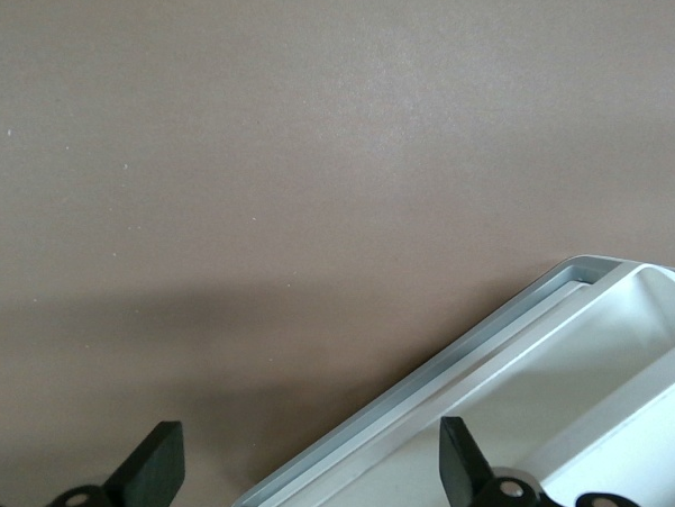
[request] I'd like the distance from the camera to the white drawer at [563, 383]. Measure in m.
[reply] ~0.186m
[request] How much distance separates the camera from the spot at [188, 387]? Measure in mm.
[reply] ~275mm
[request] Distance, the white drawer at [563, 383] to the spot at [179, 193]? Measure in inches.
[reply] ~8.8in
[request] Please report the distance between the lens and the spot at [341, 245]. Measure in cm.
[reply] ~27.0cm
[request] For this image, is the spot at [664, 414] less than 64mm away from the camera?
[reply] no
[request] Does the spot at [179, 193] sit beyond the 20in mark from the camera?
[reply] no
